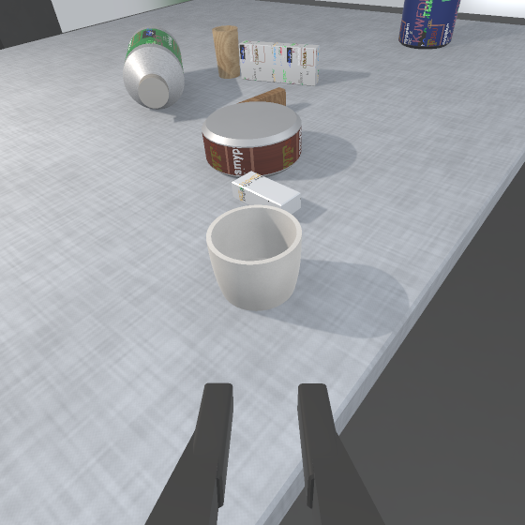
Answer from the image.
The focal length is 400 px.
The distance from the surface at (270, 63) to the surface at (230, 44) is 5.7 cm.
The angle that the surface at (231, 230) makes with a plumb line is 2 deg.
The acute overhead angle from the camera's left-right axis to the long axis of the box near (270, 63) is 24 deg.
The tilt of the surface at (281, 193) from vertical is 90 deg.
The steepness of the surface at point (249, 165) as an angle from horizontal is 90 deg.
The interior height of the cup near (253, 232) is 3.7 cm.
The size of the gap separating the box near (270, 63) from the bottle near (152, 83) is 7.2 cm.
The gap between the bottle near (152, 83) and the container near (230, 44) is 4.3 cm.
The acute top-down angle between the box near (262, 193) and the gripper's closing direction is 43 deg.
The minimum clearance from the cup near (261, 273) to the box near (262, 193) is 3.7 cm.
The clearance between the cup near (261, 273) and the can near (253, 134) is 9.2 cm.
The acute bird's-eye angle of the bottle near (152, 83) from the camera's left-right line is 79 deg.
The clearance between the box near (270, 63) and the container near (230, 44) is 0.8 cm.
